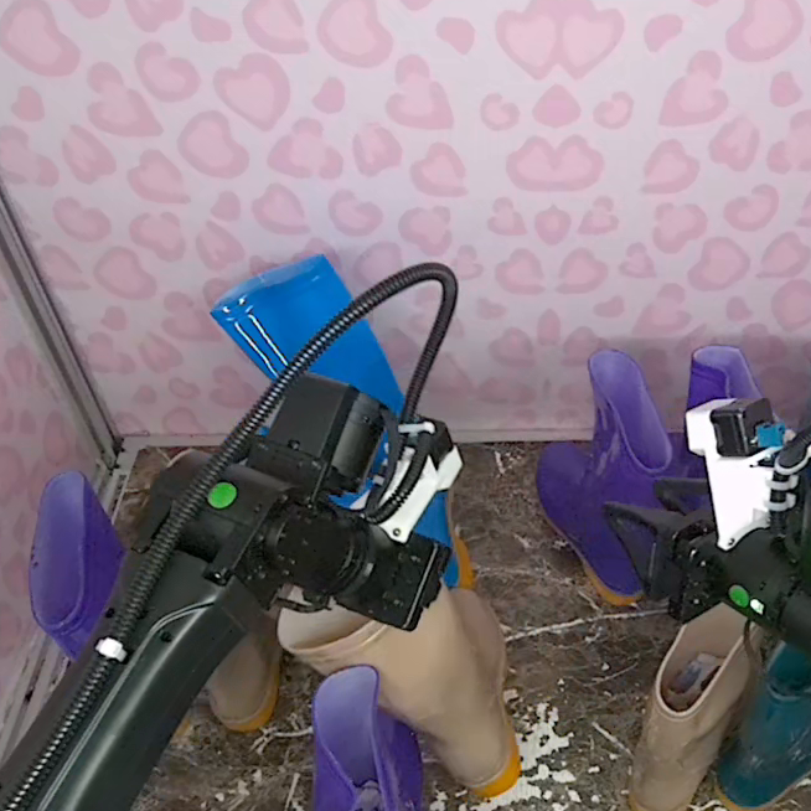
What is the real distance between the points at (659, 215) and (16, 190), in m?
0.70
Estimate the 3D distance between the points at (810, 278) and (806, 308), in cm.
4.3
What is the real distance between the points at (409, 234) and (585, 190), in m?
0.20
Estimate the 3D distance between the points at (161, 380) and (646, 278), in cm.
62.7
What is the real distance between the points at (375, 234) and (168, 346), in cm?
31.5
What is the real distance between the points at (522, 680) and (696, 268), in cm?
51.7
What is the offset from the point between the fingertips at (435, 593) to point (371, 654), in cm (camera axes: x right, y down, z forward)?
-4.6, 4.2, -4.0
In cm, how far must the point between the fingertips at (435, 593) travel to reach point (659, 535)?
20.9
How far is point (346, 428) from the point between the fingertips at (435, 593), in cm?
21.1
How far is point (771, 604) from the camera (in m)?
0.58
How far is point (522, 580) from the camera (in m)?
1.09
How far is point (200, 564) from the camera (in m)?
0.47
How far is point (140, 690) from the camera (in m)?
0.45
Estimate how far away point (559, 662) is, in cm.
102.3
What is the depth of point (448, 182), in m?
1.00
